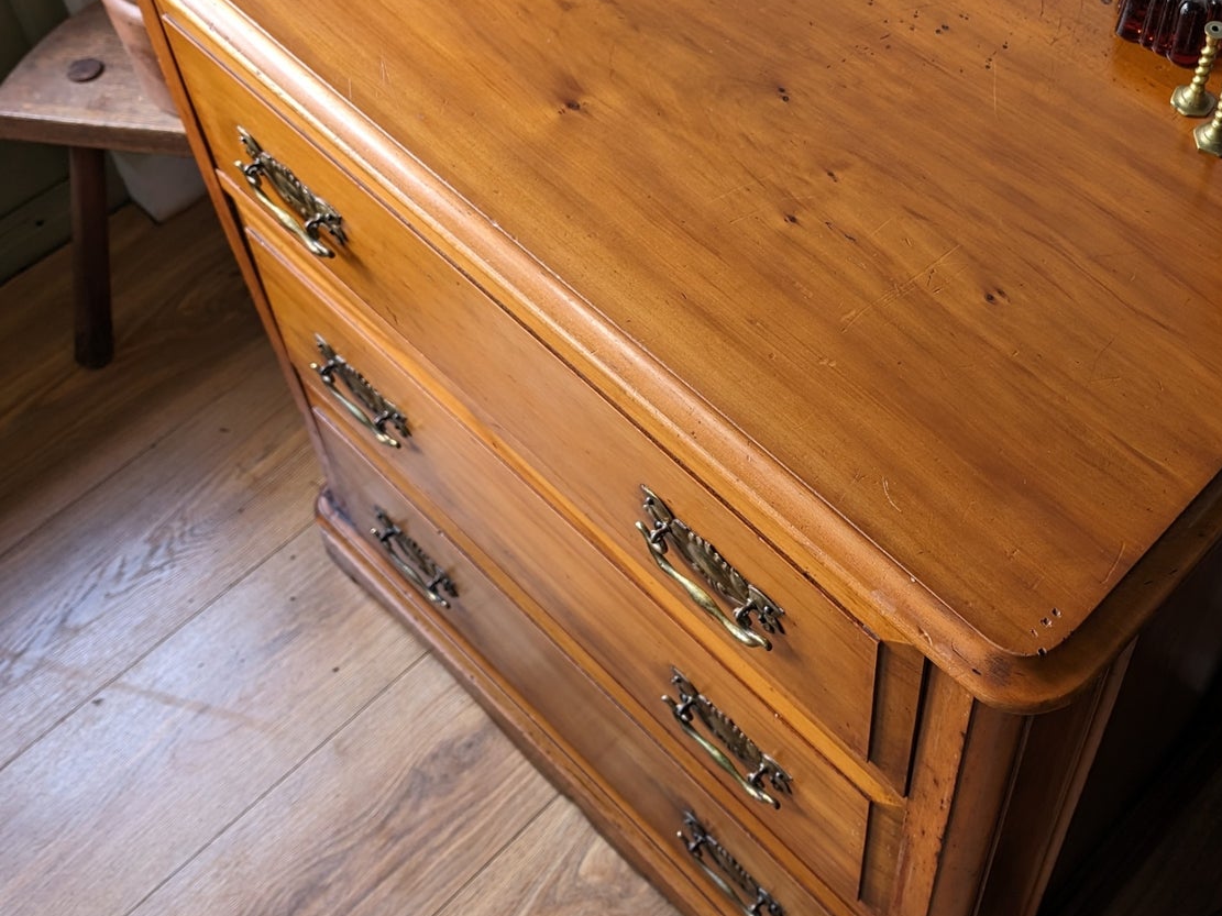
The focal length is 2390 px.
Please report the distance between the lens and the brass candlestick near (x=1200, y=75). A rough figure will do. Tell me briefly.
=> Looks like 1.5 m.
